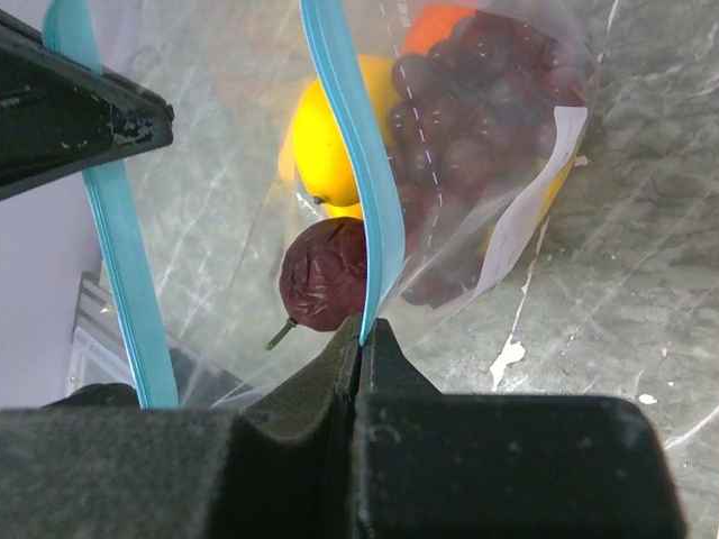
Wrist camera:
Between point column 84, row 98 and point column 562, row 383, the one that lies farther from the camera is point column 562, row 383.
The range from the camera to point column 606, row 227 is 276 mm.
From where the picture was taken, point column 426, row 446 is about 32 mm away.
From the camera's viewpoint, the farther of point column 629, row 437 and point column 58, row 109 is point column 58, row 109.
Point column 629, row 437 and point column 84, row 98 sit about 165 mm from each other.
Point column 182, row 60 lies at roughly 513 mm from the camera.
